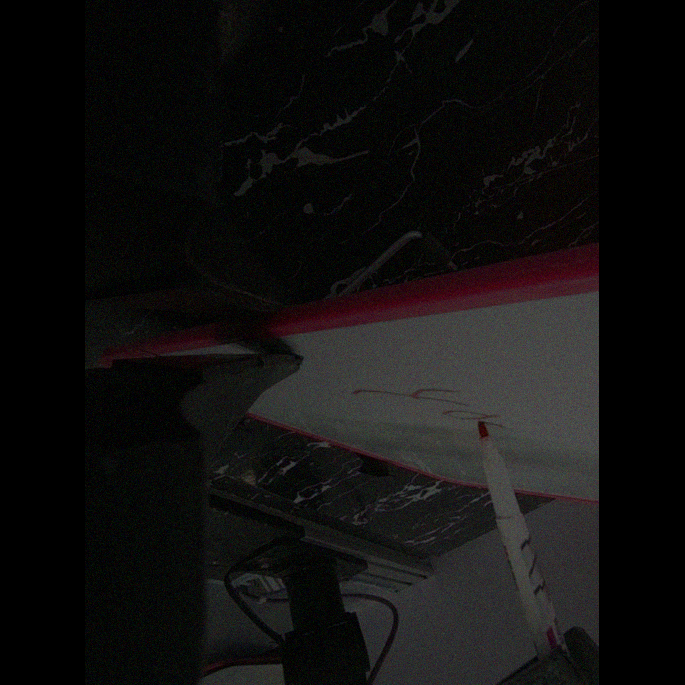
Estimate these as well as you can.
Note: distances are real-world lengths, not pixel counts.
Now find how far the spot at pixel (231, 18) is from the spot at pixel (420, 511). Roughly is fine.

~21 inches

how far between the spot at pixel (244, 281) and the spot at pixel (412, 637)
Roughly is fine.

Roughly 33 inches.

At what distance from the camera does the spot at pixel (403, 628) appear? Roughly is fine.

That's 30 inches.

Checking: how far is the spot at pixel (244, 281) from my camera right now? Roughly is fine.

Depth: 4 inches.

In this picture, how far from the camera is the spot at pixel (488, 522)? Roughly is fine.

It's about 26 inches away.

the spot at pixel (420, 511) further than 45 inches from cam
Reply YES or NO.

NO.

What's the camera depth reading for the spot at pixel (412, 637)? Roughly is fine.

Close to 30 inches.

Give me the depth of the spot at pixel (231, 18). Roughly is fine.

I'd say 6 inches.

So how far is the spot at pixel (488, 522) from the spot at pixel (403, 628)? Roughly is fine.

Somewhere around 11 inches.

